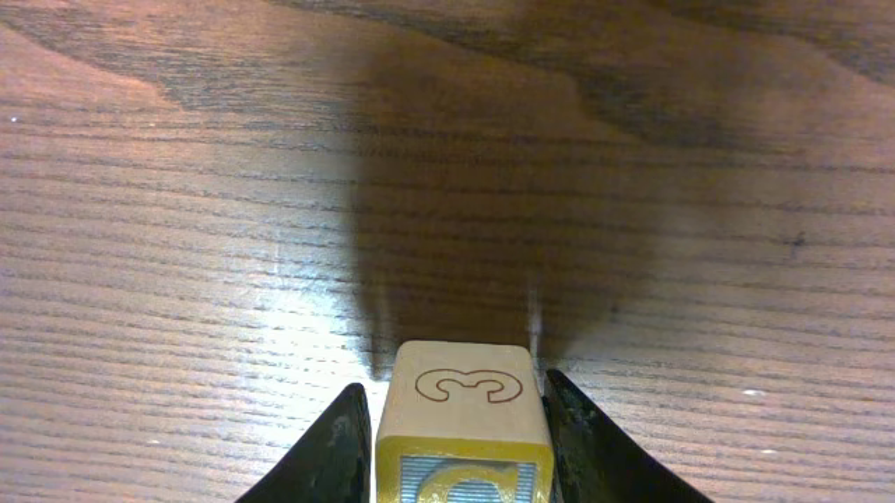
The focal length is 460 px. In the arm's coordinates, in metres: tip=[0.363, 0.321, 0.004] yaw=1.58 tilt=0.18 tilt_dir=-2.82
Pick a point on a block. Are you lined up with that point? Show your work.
Block: at (464, 452)
Going straight down, the gripper lands at: (442, 415)
Error right in the image ≈ 0.005 m
Error up in the image ≈ 0.009 m, after correcting for the viewing angle (in raw pixels, the point is below the landing spot)
Image right, in the arm's axes = (cos(yaw), sin(yaw)) = (cos(1.58), sin(1.58)) = (-0.009, 1.000)
Image up, in the arm's axes = (-sin(yaw), cos(yaw)) = (-1.000, -0.009)
Move = error right · image right + error up · image up = 0.005 · (-0.009, 1.000) + 0.009 · (-1.000, -0.009) = (-0.009, 0.005) m
New position = tip + move = (0.363, 0.321) + (-0.009, 0.005) = (0.354, 0.326) m
Length of the move = √((-0.009)² + 0.005²) = 0.010 m
Lined up (within 0.02 m)? 0.010 < 0.02, so yes
